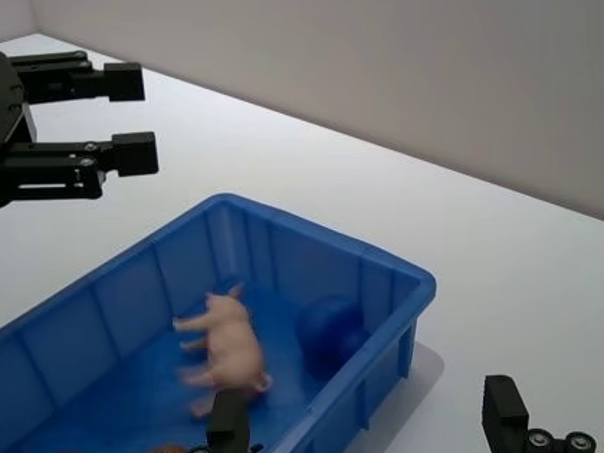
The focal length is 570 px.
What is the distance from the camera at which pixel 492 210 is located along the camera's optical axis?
50.0 centimetres

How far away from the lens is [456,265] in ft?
1.456

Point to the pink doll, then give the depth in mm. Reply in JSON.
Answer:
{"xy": [225, 344], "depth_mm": 346}

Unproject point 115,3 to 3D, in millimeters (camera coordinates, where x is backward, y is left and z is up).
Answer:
(-820, 256, 308)

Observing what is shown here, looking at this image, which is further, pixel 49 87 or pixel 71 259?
pixel 71 259

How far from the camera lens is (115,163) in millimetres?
254

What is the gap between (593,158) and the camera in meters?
0.473

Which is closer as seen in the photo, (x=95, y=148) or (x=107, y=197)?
(x=95, y=148)

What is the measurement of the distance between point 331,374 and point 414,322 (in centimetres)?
6.7

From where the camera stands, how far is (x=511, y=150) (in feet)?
1.714

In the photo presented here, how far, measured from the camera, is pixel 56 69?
292mm

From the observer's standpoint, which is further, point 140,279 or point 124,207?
point 124,207

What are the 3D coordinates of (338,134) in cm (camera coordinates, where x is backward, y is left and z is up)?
(-63.4, -4.2, 10.2)

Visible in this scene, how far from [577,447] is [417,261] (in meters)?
0.319

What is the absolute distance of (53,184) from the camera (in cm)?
24.2

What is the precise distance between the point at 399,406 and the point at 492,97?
1.012ft

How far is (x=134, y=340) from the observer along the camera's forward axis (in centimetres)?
38.0

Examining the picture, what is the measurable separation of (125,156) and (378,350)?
0.152 meters
